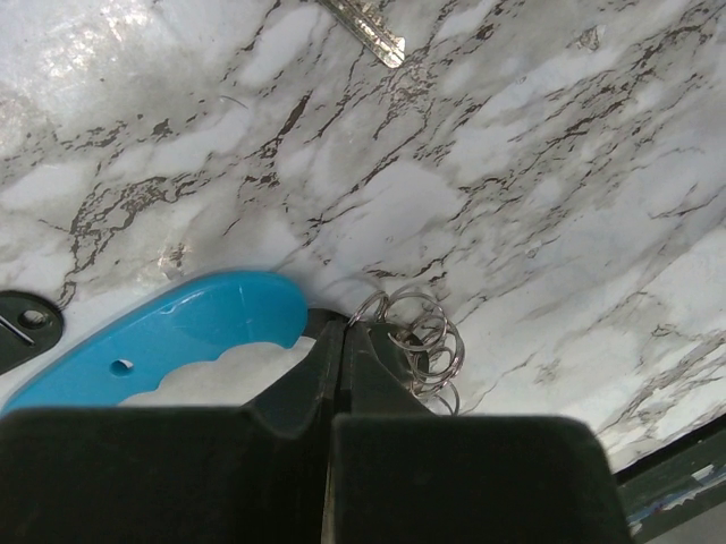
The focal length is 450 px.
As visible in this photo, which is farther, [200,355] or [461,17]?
[200,355]

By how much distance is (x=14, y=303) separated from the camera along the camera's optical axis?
0.121 metres

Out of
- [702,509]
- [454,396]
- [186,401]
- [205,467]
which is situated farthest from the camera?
[702,509]

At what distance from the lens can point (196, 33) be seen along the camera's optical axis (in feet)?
0.326

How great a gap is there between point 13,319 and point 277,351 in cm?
7.7

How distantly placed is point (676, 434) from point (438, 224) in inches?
9.88

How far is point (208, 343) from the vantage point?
14.2 centimetres

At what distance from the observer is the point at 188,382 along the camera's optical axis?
15.5cm

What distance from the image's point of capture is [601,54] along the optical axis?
0.415 feet

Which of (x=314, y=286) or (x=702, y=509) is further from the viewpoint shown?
(x=702, y=509)

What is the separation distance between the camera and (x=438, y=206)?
0.141 m

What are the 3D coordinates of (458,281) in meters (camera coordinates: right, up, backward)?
(0.034, -0.002, -0.161)

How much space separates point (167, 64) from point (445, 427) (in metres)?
0.104

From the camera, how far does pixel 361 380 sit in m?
0.095

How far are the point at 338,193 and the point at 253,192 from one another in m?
0.024

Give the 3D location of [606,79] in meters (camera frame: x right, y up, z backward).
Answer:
(0.072, 0.059, -0.131)

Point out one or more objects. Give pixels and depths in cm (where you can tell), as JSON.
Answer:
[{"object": "small rings", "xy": [429, 340]}, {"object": "key blade", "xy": [369, 34], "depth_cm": 10.8}]

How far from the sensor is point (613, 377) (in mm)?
224
